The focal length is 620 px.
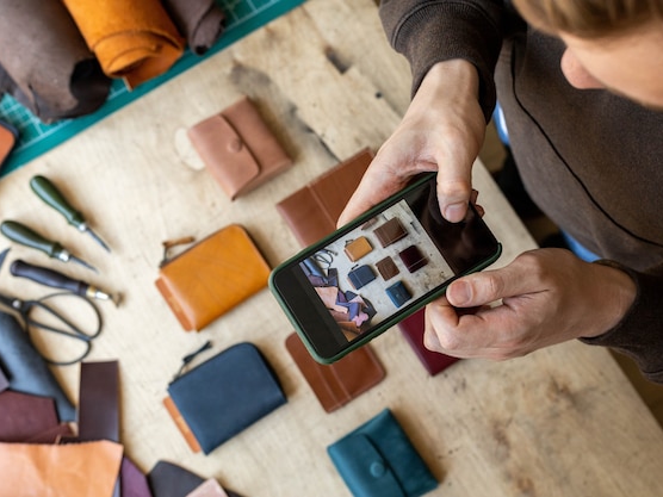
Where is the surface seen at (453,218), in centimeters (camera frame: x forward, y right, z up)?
(62, 12, 3)

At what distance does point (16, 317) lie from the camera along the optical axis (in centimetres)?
86

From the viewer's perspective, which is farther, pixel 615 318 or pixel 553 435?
pixel 553 435

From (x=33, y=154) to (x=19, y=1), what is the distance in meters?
0.22

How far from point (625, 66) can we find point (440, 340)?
301mm

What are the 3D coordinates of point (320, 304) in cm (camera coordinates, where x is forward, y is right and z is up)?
(62, -1, -6)

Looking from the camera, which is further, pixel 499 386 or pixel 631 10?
pixel 499 386

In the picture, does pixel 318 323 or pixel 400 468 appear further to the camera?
pixel 400 468

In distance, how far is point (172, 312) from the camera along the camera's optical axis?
0.85 meters

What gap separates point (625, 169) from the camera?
668 millimetres

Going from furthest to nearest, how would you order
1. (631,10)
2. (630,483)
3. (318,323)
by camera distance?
(630,483) → (318,323) → (631,10)

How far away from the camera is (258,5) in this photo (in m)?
0.97

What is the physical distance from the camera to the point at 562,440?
785 mm

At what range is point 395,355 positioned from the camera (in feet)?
2.70

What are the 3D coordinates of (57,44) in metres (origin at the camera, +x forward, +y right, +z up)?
(0.86, -0.39, 0.29)

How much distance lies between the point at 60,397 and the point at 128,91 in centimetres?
47

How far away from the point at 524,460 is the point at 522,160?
0.41 meters

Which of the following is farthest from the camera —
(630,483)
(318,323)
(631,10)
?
(630,483)

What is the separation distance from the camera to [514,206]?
129 cm

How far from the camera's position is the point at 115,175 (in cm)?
89

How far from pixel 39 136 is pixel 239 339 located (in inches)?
18.0

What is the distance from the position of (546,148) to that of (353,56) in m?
0.31

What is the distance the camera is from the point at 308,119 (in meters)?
0.89
